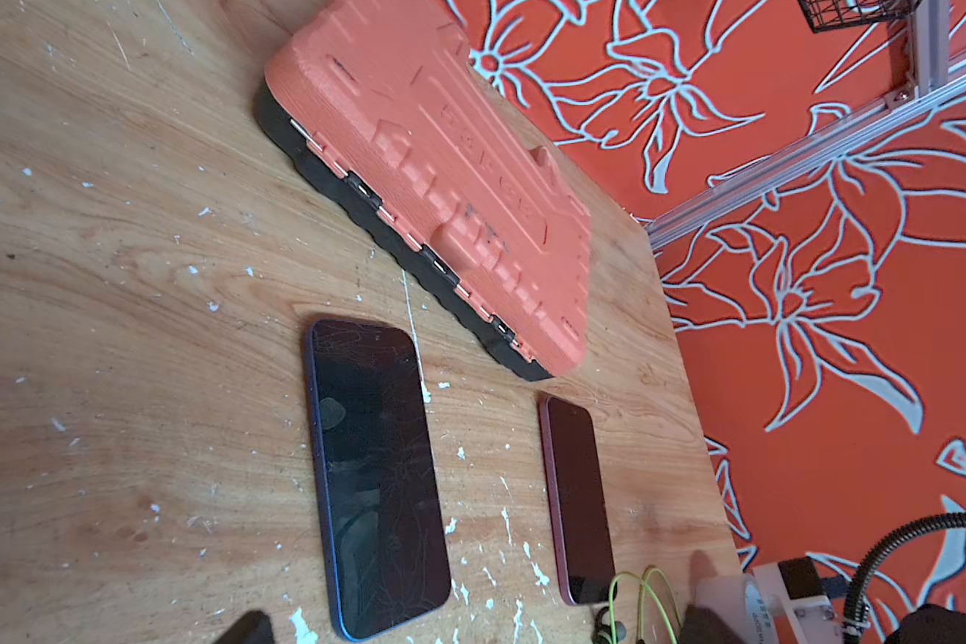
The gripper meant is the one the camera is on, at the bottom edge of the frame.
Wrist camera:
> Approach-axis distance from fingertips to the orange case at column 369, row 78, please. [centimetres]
24.7cm
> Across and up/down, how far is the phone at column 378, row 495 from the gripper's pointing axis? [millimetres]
48mm to the left; 87mm down
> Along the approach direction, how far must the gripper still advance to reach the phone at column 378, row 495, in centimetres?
13.4cm
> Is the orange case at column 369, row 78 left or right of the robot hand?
left
